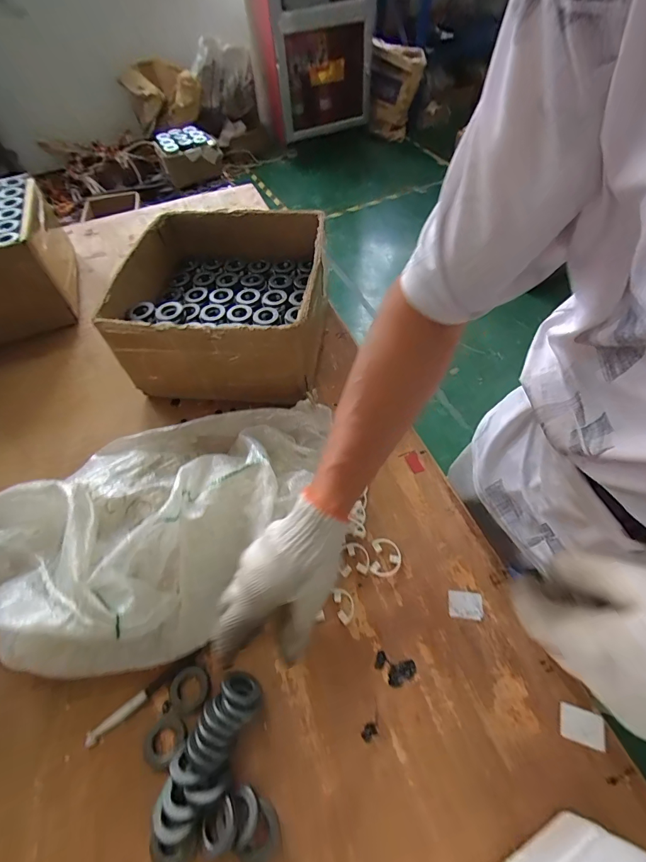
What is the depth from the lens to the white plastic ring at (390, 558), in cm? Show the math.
Edge pixels: (385, 538), (385, 578)
Real span parallel to the image plane: about 5.3 cm
Span in pixels = 578 - 538 = 40 px
Focal length: about 380 px
Depth = focal length * real span / span in pixels = 380 * 5.3 / 40 = 50.4 cm
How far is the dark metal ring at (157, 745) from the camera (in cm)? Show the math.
Edge pixels: (181, 718), (147, 764)
Real span parallel to the image plane: about 6.0 cm
Span in pixels = sqrt((181 - 147)^2 + (764 - 718)^2) = 57 px
Depth = focal length * real span / span in pixels = 380 * 6.0 / 57 = 40.0 cm
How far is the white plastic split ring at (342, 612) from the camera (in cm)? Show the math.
Edge pixels: (336, 587), (347, 626)
Real span parallel to the image plane: about 5.0 cm
Span in pixels = sqrt((347 - 336)^2 + (626 - 587)^2) = 41 px
Depth = focal length * real span / span in pixels = 380 * 5.0 / 41 = 46.3 cm
